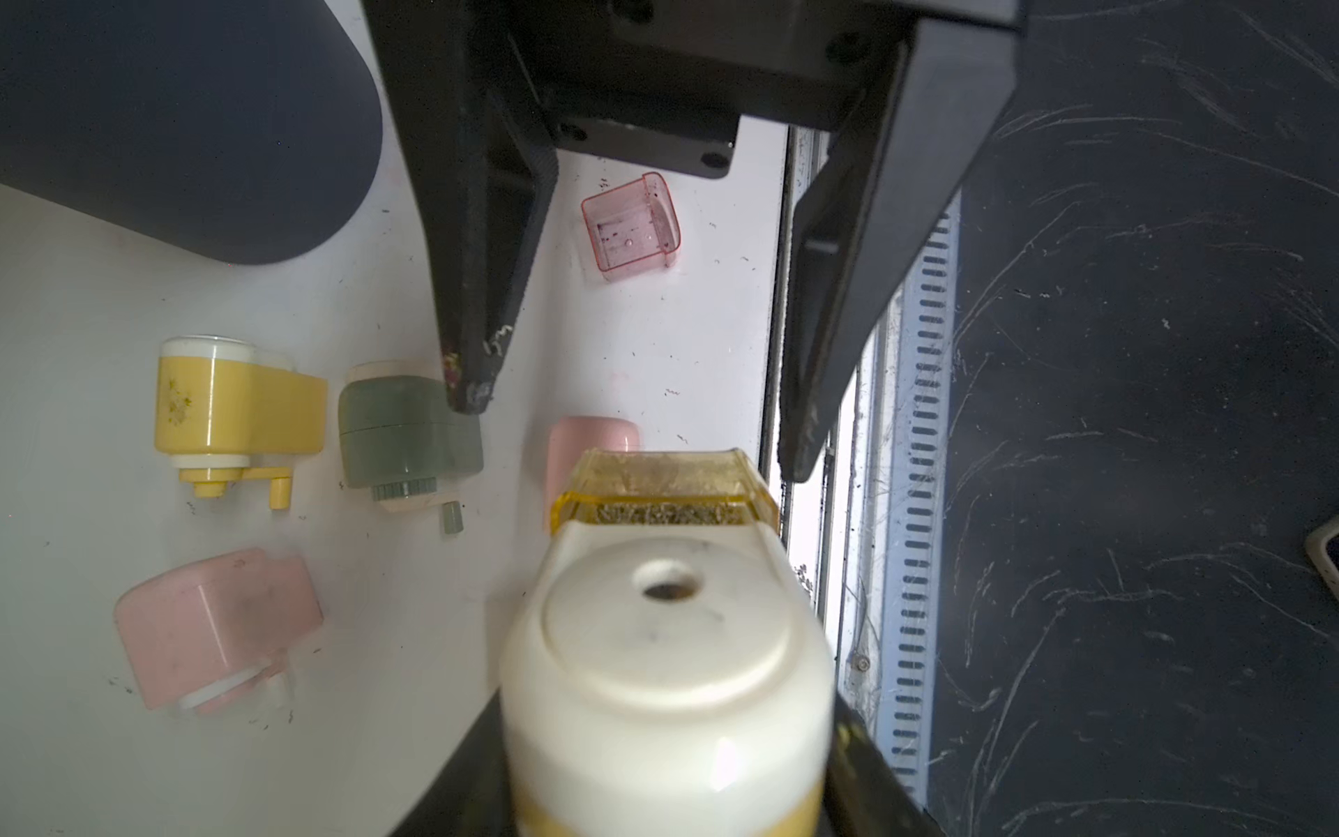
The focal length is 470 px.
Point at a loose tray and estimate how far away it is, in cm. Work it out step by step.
Pixel: (629, 224)
Opposite edges: (590, 241), (676, 214)
Size in pixels = √((676 - 590)² + (241 - 214)²) = 90 px
Real size ≈ 6.7 cm
Distance from the camera = focal length × real size / size in pixels = 470 × 6.7 / 90 = 35.0 cm
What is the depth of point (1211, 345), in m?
0.342
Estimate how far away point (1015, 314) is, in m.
0.344
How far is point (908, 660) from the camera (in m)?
0.326
